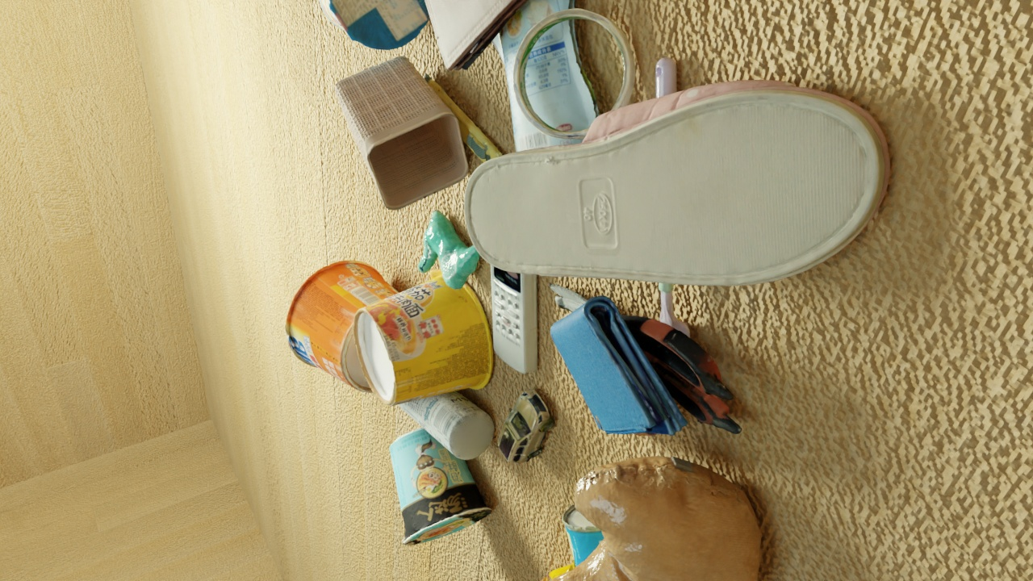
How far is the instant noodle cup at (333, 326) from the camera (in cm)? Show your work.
Opposite edges: (361, 262), (331, 375)
Physical size across the line of sight ≈ 14.5 cm
Apparent size = sqrt((361 - 331)^2 + (375 - 262)^2) = 117 px
Focal length ≈ 740 px
Depth = focal length * physical size / apparent size = 740 * 14.5 / 117 = 91.7 cm
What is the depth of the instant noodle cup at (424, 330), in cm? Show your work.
Opposite edges: (358, 352), (488, 322)
Physical size across the line of sight ≈ 14.5 cm
Apparent size = sqrt((488 - 358)^2 + (352 - 322)^2) = 133 px
Depth = focal length * physical size / apparent size = 740 * 14.5 / 133 = 80.7 cm
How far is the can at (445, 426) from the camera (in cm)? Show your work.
Opposite edges: (414, 399), (478, 456)
Physical size across the line of sight ≈ 10.0 cm
Apparent size = sqrt((478 - 414)^2 + (456 - 399)^2) = 86 px
Depth = focal length * physical size / apparent size = 740 * 10.0 / 86 = 86.0 cm
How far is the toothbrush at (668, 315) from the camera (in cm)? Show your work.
Opposite edges: (661, 58), (675, 328)
Physical size across the line of sight ≈ 17.8 cm
Apparent size = sqrt((675 - 661)^2 + (328 - 58)^2) = 270 px
Depth = focal length * physical size / apparent size = 740 * 17.8 / 270 = 48.8 cm
